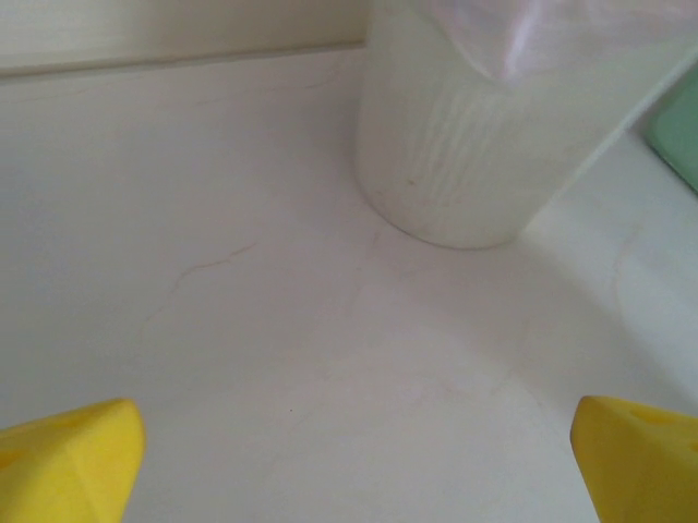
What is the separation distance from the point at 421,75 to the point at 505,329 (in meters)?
0.241

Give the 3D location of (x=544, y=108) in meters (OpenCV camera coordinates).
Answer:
(0.126, -0.099, 0.275)

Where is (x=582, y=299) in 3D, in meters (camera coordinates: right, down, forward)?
(0.237, 0.039, 0.433)

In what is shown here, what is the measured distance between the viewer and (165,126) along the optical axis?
47.6 centimetres

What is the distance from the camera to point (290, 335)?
1.214 ft

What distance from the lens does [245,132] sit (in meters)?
0.488

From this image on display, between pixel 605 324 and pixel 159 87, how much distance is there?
557 mm

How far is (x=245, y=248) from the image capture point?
40.8 centimetres

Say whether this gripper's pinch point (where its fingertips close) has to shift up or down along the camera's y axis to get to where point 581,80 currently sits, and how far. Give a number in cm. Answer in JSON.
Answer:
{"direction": "up", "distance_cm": 14.3}

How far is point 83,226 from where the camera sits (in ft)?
1.298

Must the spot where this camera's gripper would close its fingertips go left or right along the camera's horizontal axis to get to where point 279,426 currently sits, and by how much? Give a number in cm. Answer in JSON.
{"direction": "left", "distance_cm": 5.5}

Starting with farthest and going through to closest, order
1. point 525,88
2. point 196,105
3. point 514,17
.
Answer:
point 196,105 → point 525,88 → point 514,17

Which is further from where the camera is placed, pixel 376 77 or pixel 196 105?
pixel 196 105

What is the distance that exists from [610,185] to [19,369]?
2.089 ft

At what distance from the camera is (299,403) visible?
1.119ft

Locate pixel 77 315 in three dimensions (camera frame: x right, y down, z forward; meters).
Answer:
(-0.225, 0.045, 0.352)

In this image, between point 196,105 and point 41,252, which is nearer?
point 41,252

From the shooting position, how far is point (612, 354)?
0.404 m

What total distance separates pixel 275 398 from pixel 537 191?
0.276m

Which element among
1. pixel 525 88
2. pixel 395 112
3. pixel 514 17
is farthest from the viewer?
pixel 395 112

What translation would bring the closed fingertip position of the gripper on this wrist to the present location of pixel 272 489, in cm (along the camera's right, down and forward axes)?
(-5.7, 13.0, 21.3)

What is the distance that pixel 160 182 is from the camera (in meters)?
0.434

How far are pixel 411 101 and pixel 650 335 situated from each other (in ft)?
1.095

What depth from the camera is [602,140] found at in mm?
322

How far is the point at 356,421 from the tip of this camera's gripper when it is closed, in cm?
26.3

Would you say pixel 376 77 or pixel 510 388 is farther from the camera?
pixel 510 388
